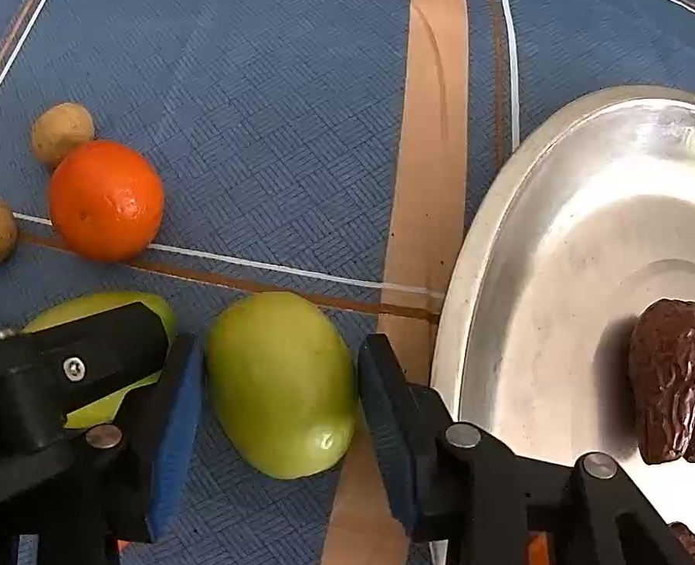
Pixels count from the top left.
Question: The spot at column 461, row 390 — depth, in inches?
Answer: From the viewpoint of this photo, the spot at column 461, row 390 is 4.5 inches away.

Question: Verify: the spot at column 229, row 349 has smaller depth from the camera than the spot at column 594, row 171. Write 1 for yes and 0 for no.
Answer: 1

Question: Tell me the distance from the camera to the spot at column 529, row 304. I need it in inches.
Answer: The range from the camera to the spot at column 529, row 304 is 5.9 inches.

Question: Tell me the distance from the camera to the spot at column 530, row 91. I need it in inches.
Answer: Along the camera's viewing axis, the spot at column 530, row 91 is 6.7 inches out.

